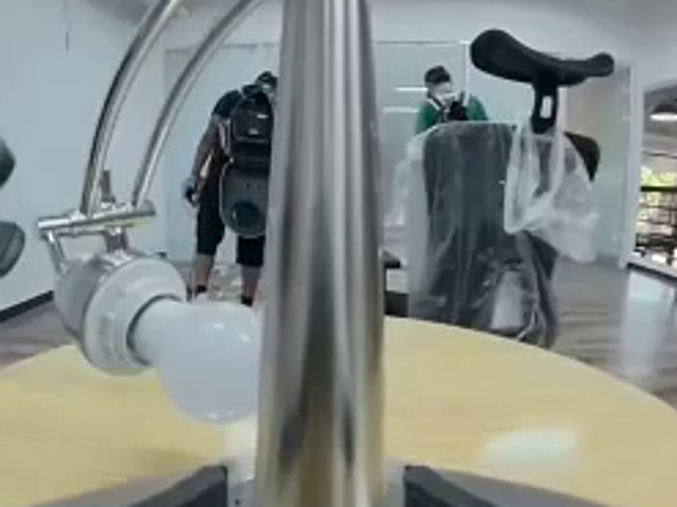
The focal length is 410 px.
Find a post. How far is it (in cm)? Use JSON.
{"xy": [322, 461], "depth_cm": 10.4}
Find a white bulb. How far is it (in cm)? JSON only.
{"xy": [201, 349], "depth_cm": 14.8}
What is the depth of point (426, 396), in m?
0.31
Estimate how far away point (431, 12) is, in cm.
371.6
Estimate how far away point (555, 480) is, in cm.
20.8
